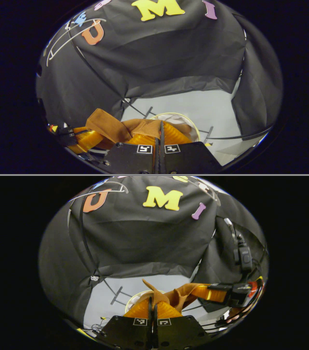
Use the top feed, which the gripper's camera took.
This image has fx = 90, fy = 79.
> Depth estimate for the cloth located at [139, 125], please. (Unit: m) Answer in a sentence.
From the lens, the cloth located at [139, 125] is about 0.157 m away.
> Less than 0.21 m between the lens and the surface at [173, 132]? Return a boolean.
true
